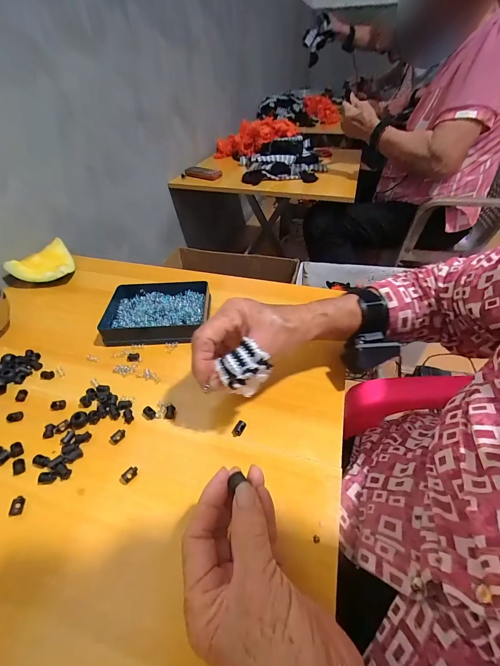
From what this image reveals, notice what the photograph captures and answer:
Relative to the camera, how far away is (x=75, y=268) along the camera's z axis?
53.7cm

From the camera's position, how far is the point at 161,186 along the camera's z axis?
35.78 inches

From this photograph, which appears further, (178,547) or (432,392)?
(432,392)

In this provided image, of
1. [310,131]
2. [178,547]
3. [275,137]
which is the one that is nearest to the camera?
[178,547]

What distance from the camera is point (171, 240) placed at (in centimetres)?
104.7

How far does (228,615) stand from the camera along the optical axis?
15.1 cm

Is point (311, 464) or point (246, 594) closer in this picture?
point (246, 594)

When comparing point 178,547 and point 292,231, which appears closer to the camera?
point 178,547

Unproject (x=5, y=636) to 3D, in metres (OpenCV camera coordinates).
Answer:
(-0.174, 0.216, 0.203)

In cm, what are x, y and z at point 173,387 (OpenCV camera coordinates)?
(-9.3, 6.6, 34.9)

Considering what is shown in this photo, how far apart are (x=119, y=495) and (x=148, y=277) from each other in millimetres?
382

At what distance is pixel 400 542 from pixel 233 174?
1.18m

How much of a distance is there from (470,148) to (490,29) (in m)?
0.23

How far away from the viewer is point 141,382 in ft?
1.17

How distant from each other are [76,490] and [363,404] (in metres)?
0.33

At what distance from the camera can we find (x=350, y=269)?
989 millimetres

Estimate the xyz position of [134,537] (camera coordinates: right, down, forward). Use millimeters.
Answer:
(-98, 174, 243)

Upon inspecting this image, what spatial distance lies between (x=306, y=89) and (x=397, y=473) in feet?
9.17

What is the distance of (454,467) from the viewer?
0.712 ft

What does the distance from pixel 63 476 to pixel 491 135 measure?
113.7 centimetres

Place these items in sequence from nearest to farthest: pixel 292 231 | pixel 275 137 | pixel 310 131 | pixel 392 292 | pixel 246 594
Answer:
pixel 246 594, pixel 392 292, pixel 275 137, pixel 292 231, pixel 310 131

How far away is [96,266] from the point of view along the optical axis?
1.837 ft

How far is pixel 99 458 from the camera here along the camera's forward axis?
29.2 centimetres
